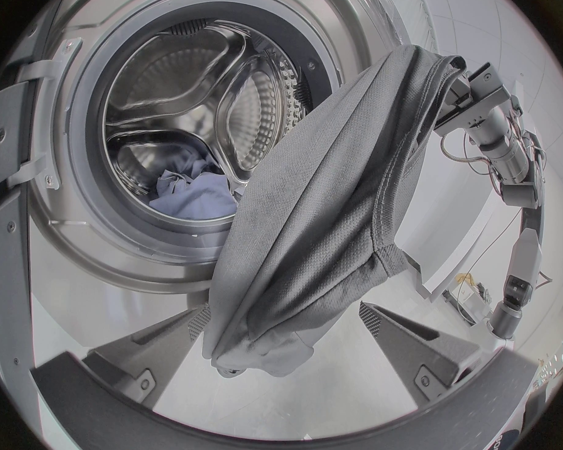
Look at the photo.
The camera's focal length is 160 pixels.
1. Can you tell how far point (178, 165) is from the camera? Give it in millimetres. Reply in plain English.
Maybe 388 millimeters.
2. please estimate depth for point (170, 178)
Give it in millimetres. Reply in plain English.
Roughly 269 millimeters from the viewpoint.
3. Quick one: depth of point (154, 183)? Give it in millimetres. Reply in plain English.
It's roughly 363 millimeters from the lens.
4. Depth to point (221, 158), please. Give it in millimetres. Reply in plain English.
Estimated at 418 millimeters.
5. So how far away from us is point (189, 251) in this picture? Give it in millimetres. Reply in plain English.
198 millimeters.
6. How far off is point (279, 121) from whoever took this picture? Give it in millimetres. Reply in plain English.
It's roughly 429 millimeters from the lens.
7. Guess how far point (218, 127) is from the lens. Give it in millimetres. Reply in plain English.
About 348 millimeters.
